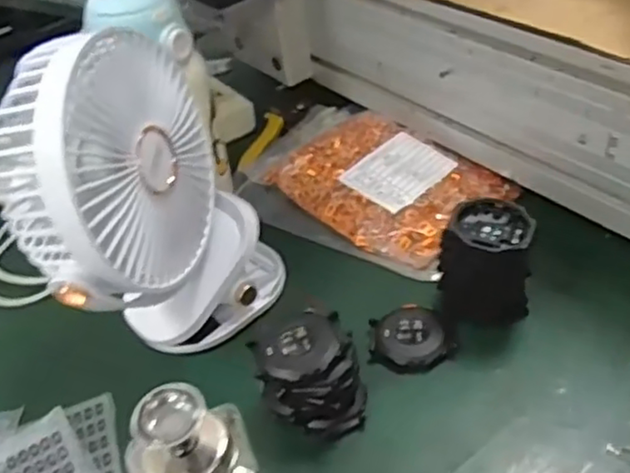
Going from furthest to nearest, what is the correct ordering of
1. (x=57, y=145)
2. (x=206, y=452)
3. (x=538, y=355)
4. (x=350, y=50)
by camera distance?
(x=350, y=50), (x=538, y=355), (x=57, y=145), (x=206, y=452)

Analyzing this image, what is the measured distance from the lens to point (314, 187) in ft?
1.746

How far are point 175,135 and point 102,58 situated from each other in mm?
64

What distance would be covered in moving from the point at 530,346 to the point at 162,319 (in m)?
0.240

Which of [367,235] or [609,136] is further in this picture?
[367,235]

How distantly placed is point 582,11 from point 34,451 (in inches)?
17.10

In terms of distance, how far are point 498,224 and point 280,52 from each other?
0.313 m

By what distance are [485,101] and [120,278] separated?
0.295 meters

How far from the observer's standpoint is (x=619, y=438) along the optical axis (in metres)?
0.356

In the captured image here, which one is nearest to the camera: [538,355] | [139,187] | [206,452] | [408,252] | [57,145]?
[206,452]

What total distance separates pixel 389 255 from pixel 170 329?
0.542ft

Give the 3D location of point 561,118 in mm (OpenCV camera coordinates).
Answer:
(165, -79, 434)

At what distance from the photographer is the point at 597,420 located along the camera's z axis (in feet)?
1.202

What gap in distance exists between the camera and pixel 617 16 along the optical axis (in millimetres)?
411

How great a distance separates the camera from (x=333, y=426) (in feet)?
1.253

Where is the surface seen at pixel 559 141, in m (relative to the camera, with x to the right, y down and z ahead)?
(0.168, -0.065, 0.445)

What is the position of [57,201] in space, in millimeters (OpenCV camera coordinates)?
(-122, -17, 318)

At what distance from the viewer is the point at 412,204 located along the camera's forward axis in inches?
19.68

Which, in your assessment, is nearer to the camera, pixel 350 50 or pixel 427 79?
pixel 427 79

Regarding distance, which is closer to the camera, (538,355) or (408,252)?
(538,355)

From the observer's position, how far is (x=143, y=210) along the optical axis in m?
0.368

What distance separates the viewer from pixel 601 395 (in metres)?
0.378

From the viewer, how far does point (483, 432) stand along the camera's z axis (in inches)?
14.70
